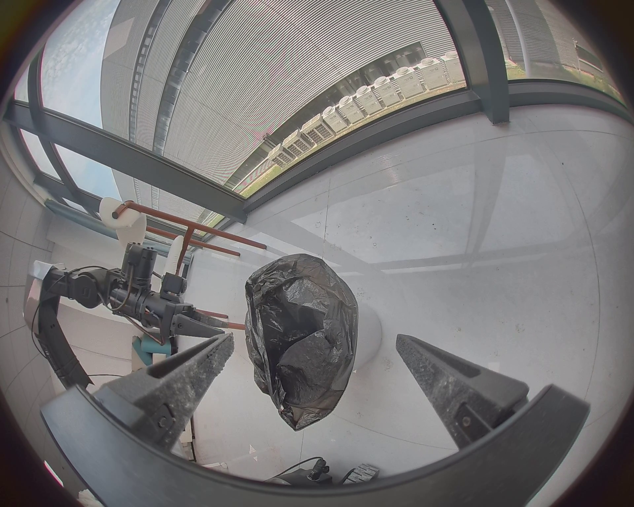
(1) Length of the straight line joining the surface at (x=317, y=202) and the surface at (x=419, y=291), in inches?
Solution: 20.5 inches
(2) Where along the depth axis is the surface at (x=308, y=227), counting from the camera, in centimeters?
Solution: 70.4 centimeters
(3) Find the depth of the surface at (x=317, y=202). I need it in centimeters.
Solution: 70.9 centimeters
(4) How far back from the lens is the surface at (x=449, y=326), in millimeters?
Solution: 298 millimeters
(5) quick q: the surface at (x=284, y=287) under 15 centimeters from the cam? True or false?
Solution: false
